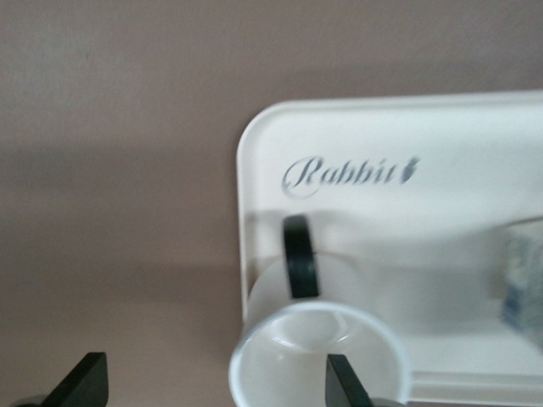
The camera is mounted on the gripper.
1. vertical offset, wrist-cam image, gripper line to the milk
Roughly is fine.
up by 23 millimetres
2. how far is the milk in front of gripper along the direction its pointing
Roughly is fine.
63 millimetres
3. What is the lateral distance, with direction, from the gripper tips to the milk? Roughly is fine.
right by 184 millimetres
